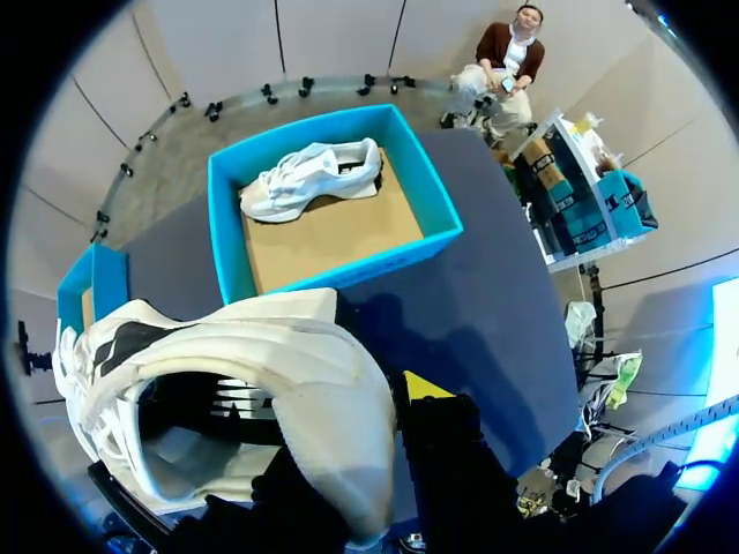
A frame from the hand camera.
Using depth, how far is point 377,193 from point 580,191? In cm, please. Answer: approx 120.7 cm
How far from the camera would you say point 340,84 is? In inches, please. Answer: I'd estimate 59.9 in.
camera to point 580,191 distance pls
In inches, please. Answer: Estimated at 36.8 in.
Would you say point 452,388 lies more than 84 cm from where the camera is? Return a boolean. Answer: false
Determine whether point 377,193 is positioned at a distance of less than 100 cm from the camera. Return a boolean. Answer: true
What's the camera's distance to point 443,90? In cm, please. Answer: Roughly 169.5 cm from the viewpoint.
